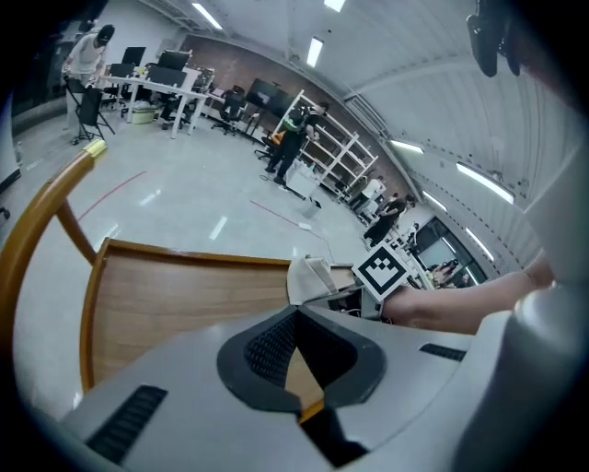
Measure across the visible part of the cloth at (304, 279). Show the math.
Physical size: about 9.1 cm
Edge pixels: (287, 285), (329, 271)
Apparent size = sqrt((329 - 287)^2 + (285 - 271)^2) = 44 px
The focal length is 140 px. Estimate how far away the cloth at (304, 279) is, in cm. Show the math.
Distance from the camera = focal length * physical size / apparent size = 140 * 9.1 / 44 = 29.0 cm
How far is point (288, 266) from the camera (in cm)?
31.2
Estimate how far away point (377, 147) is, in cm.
379.5
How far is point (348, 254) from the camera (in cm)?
223.2
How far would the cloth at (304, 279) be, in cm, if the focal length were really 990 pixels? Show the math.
Distance from the camera = focal length * physical size / apparent size = 990 * 9.1 / 44 = 204.8 cm
